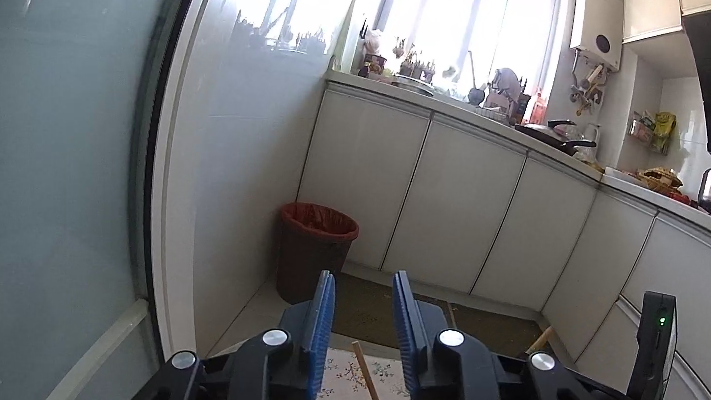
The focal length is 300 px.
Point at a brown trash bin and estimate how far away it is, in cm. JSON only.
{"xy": [317, 236], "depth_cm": 88.3}
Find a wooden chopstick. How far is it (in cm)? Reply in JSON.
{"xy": [358, 349], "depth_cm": 28.7}
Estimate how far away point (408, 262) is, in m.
1.20
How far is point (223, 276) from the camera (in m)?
0.67
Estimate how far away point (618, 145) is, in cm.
120.4
